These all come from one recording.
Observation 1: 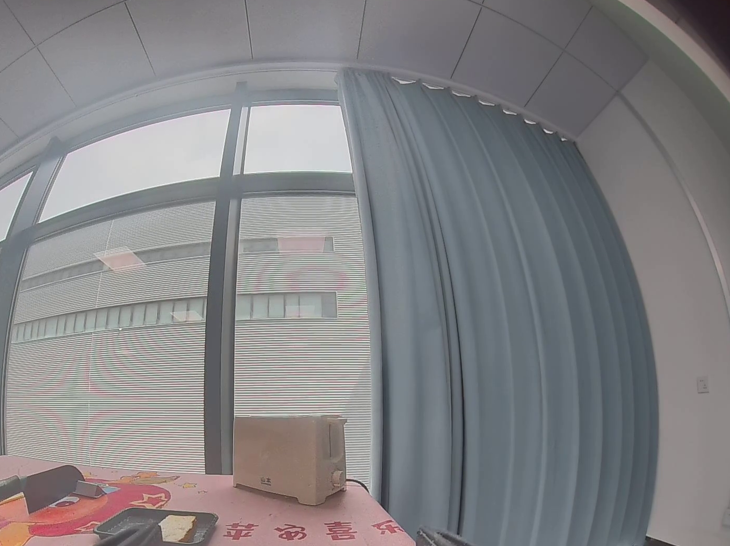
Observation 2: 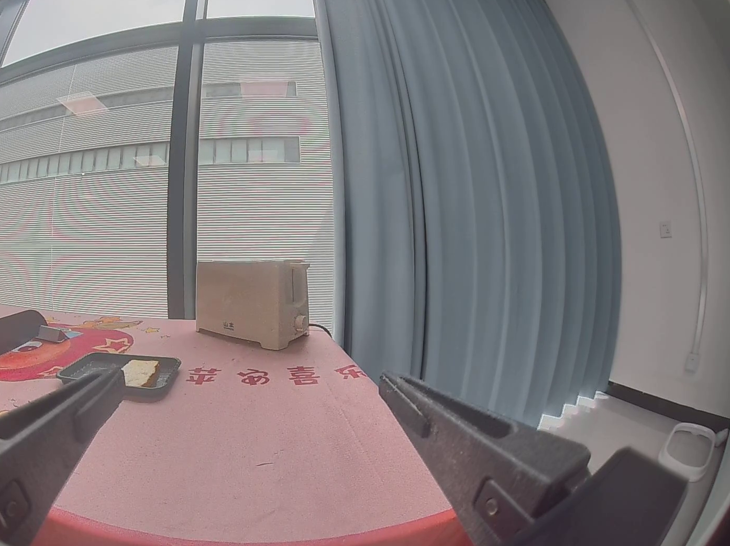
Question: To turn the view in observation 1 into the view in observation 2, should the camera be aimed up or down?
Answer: down

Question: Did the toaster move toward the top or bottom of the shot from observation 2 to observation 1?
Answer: bottom

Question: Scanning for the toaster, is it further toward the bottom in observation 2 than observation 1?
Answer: no

